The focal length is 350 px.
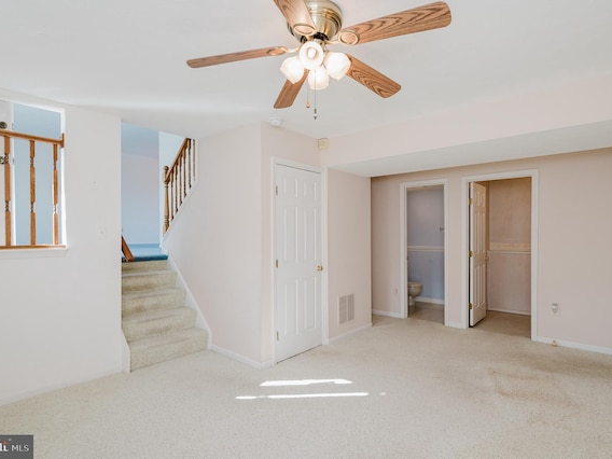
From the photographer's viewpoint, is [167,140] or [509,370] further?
[167,140]

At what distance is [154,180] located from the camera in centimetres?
702

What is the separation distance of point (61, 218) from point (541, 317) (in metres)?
5.00

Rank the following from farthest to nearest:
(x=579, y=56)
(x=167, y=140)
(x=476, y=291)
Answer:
(x=167, y=140), (x=476, y=291), (x=579, y=56)

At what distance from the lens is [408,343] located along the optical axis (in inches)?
159

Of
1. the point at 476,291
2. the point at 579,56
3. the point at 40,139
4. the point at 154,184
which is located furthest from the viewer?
the point at 154,184

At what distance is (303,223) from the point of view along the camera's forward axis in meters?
3.84

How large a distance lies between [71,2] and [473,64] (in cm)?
225

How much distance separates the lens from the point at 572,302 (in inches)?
153

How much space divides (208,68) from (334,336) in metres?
3.13

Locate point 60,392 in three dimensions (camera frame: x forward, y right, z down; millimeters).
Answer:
(2791, -1947, 1296)

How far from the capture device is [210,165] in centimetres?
388

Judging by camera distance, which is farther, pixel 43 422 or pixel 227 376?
pixel 227 376

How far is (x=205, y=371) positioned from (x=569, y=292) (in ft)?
12.9

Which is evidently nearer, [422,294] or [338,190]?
[338,190]

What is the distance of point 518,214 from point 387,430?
4420 mm

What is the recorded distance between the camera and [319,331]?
13.2 feet

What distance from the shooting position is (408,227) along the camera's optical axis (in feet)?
22.1

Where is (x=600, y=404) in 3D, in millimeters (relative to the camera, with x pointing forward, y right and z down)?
(2594, 2155, 1280)

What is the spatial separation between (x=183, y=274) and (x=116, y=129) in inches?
69.8

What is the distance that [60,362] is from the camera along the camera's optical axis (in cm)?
287

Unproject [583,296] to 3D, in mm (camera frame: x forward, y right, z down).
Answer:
(3818, 2987, 725)

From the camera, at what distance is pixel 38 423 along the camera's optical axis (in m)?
2.35
